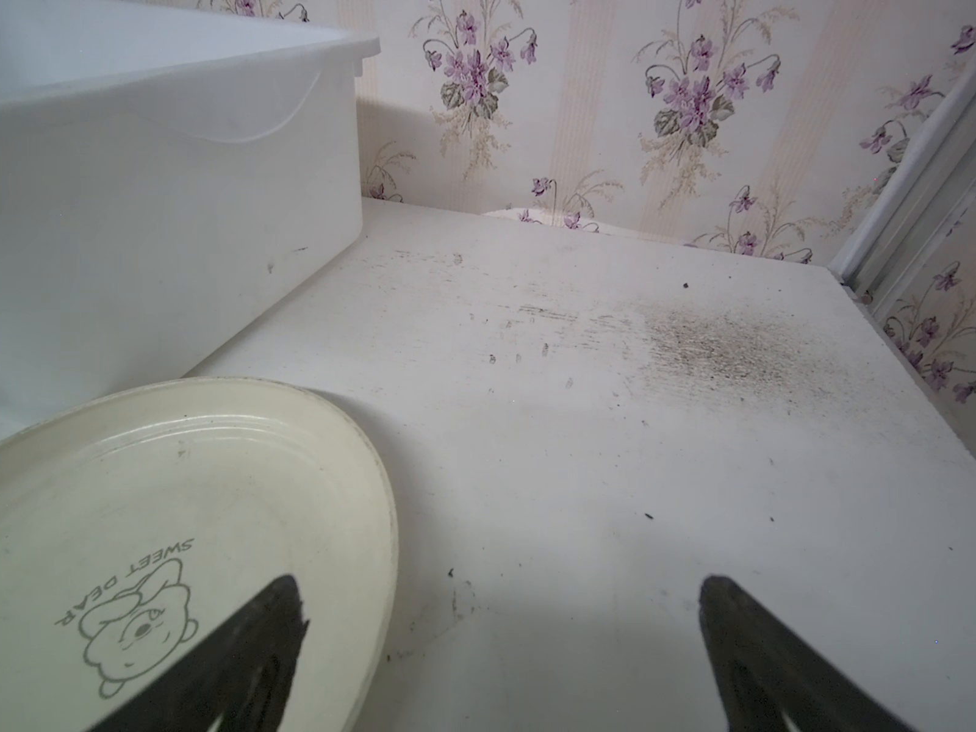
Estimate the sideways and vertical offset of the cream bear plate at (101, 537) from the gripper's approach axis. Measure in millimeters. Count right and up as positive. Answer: -175, -58
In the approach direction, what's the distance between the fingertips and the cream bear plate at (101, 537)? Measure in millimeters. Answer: 66
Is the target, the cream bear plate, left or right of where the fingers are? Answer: left
